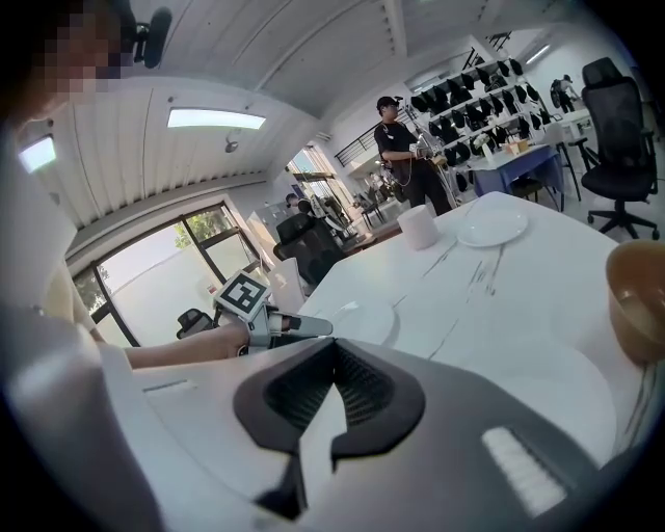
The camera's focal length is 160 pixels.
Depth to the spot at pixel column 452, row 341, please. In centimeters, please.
14.6 centimeters
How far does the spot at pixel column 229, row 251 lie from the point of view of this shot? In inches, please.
108.9 inches
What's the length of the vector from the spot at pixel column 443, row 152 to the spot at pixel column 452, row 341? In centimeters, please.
254.1 centimeters
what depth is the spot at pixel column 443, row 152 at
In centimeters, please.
162.6 centimeters
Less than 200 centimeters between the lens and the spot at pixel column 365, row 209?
no
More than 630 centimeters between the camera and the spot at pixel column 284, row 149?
no
